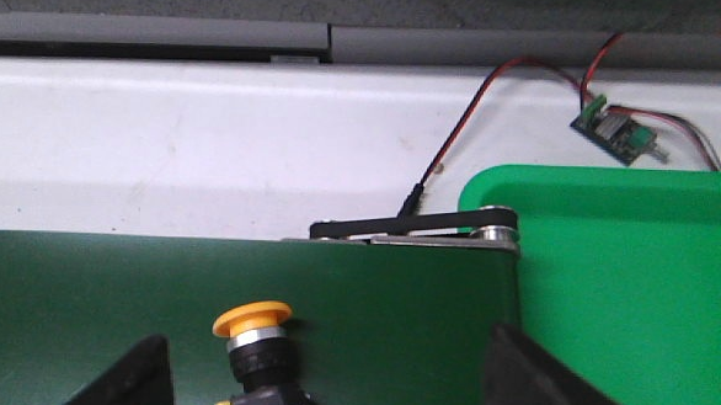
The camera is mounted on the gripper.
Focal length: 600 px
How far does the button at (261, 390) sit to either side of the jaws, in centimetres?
left: 3.2cm
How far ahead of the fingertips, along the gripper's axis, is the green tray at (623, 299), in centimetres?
23.5cm
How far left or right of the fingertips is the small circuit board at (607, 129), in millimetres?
right: 193mm
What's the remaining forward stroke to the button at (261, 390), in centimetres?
13.0cm
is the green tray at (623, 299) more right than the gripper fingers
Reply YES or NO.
YES
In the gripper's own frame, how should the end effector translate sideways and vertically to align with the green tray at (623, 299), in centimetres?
right: 17.9cm and down: 11.1cm
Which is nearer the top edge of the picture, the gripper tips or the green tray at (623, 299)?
the green tray at (623, 299)
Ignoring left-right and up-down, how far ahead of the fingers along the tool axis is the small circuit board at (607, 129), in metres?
0.322m
